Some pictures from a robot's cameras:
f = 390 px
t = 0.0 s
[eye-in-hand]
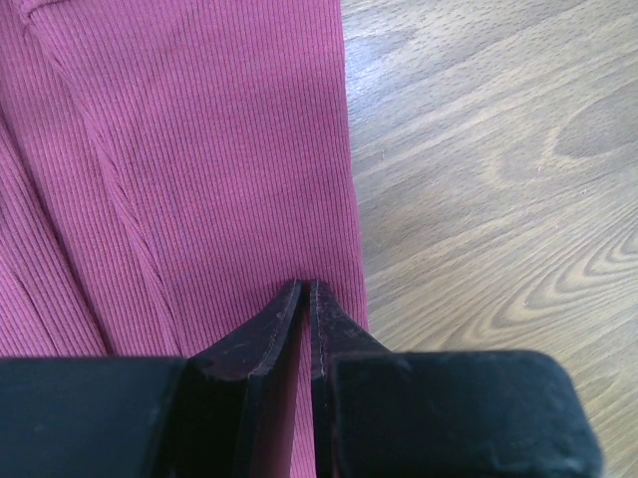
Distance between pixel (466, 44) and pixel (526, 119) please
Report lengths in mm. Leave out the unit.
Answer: 44
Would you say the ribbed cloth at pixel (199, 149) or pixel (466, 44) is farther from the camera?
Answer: pixel (466, 44)
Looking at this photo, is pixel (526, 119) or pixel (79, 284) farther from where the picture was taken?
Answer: pixel (526, 119)
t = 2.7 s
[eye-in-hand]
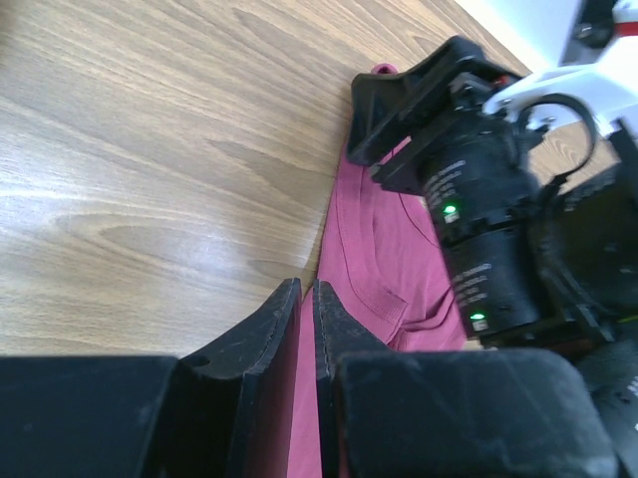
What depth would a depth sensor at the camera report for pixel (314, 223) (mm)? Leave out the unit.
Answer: 308
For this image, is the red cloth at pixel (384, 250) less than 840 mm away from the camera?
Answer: yep
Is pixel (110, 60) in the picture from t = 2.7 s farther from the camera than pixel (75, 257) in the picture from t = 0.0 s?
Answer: yep
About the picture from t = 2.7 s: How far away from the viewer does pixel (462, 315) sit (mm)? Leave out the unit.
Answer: 203
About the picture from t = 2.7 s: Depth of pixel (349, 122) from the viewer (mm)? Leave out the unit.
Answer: 324
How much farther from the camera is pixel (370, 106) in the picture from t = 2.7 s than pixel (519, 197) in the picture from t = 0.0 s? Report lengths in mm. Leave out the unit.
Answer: 89
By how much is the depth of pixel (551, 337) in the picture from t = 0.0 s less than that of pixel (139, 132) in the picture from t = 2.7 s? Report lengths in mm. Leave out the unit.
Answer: 35
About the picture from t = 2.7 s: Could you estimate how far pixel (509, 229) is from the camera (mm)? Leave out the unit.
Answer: 192
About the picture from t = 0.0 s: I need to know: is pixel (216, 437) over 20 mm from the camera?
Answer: yep
